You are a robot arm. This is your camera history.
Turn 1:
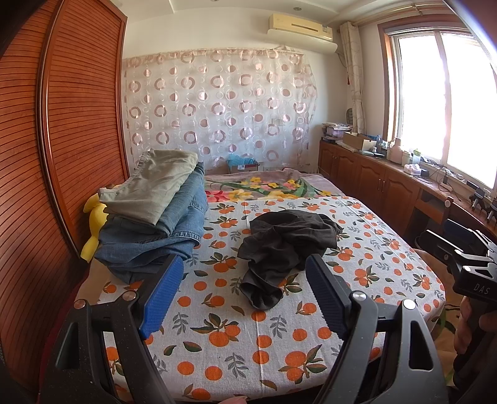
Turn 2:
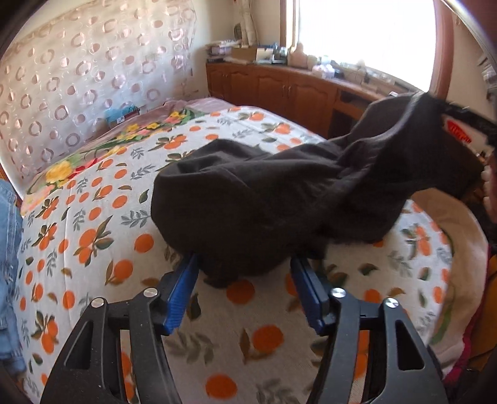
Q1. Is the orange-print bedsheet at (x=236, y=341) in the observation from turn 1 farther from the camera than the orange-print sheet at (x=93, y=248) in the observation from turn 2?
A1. yes

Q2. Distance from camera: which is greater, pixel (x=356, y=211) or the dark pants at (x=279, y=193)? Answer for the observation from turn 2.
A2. pixel (x=356, y=211)

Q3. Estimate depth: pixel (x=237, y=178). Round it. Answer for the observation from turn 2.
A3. 0.1 m

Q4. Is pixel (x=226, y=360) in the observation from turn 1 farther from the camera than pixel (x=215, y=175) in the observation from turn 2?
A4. yes

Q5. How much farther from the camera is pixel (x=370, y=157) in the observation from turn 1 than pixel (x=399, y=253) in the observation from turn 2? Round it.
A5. 1.3 m

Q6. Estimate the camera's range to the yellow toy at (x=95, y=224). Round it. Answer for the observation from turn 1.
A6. 0.6 m

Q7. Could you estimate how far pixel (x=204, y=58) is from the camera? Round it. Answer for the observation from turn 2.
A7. 1.5 m

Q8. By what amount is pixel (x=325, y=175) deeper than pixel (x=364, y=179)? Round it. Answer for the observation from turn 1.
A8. 0.6 m

